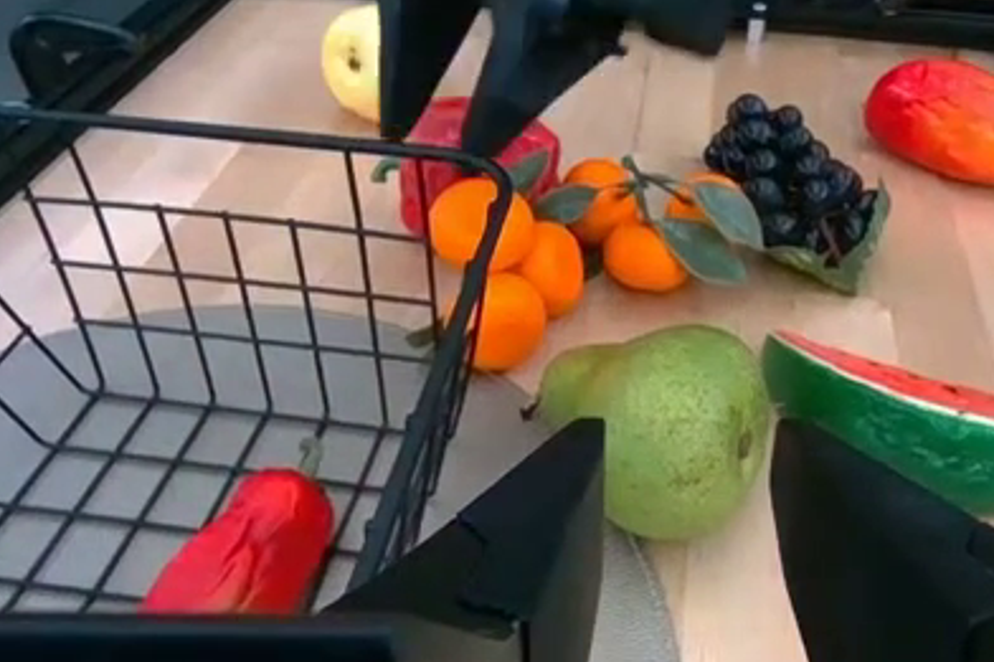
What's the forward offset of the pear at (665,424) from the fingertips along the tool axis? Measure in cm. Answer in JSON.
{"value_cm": 15}
